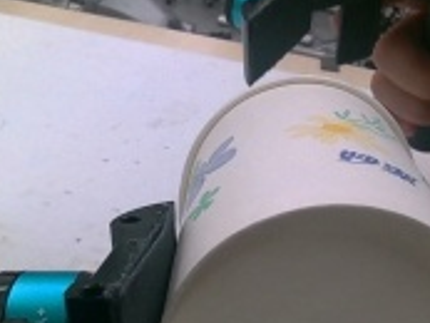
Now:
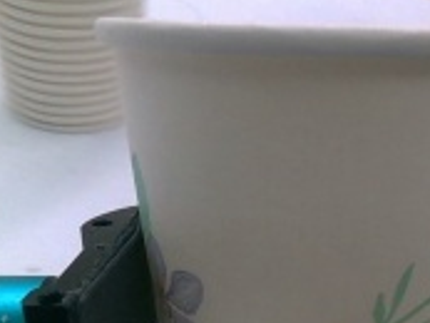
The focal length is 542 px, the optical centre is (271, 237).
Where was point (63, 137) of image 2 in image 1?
out of view
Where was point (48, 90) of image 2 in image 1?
out of view
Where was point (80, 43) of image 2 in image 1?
out of view
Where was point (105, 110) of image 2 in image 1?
out of view
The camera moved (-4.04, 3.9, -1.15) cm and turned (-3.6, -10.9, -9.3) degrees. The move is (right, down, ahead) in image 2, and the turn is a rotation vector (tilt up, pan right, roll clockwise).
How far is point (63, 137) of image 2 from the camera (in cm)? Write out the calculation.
Same point in image 1: out of view, so can't triangulate
Depth ≈ 26.2 cm
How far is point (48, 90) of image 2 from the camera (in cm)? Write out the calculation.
Same point in image 1: out of view, so can't triangulate
Depth ≈ 25.0 cm
